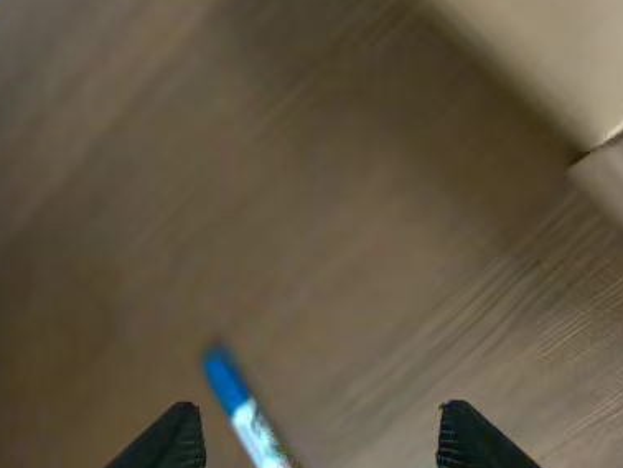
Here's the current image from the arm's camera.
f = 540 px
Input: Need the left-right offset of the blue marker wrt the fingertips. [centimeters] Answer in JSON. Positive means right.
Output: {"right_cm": -4.4}
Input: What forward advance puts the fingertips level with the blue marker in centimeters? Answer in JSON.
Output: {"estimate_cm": 17.7}
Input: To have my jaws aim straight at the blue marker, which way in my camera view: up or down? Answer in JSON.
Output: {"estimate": "down"}
